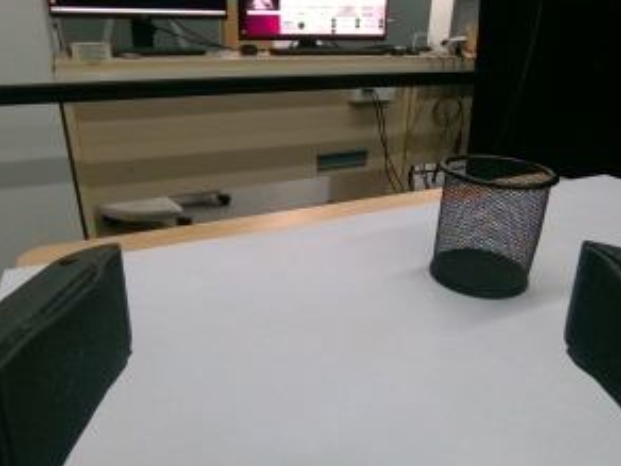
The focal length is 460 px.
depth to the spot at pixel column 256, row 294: 372 mm
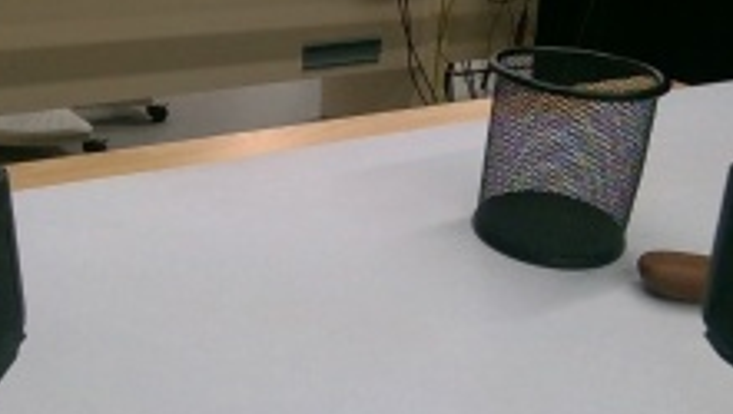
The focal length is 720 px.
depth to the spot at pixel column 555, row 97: 352 mm
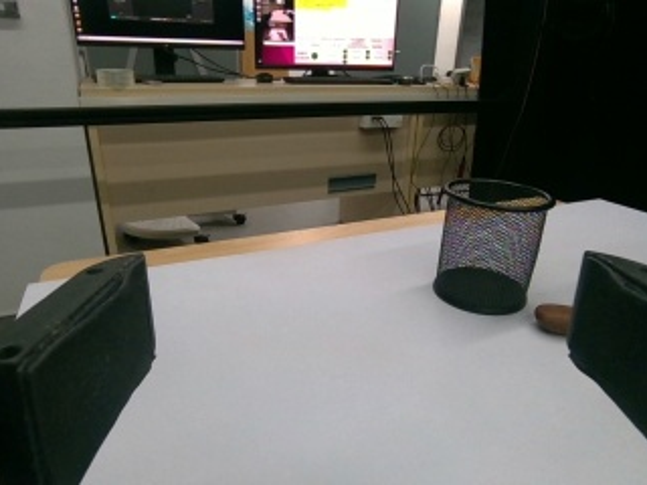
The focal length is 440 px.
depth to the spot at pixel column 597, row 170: 1521 mm
